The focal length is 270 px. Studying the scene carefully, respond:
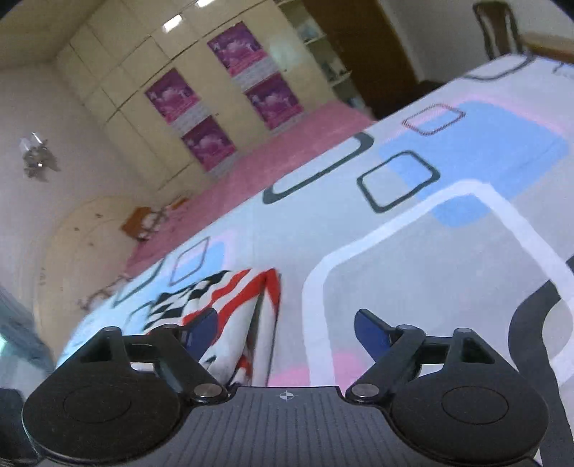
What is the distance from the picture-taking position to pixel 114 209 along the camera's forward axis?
187.2 cm

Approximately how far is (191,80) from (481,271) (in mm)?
2655

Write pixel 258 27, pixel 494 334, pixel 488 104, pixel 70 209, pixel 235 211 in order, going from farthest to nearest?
pixel 258 27
pixel 70 209
pixel 235 211
pixel 488 104
pixel 494 334

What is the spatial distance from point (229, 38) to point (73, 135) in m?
1.660

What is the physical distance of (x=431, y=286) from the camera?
0.754 feet

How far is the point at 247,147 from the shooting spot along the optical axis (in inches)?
97.63

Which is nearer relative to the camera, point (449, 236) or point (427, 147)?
point (449, 236)

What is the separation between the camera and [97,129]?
1.976 metres

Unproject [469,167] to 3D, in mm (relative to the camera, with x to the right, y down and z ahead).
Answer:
(245, -114, 293)

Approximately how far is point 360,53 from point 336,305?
3082mm

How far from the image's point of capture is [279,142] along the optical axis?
1.753 metres

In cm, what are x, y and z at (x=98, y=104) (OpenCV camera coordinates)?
(-194.3, -149.1, 190.5)

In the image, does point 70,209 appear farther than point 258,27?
No

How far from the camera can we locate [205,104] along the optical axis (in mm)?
2177

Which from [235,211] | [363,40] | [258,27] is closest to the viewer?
[235,211]

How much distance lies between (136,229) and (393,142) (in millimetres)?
2072

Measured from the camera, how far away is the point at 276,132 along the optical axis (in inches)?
95.85

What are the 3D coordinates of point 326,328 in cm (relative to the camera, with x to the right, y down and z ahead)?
(3.8, 8.0, 26.9)

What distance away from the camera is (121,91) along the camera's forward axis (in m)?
1.898

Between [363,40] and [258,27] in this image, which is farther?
[363,40]

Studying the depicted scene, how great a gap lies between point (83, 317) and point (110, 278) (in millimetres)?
392

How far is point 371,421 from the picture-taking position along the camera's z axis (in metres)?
0.048

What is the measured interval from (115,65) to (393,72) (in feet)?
9.812
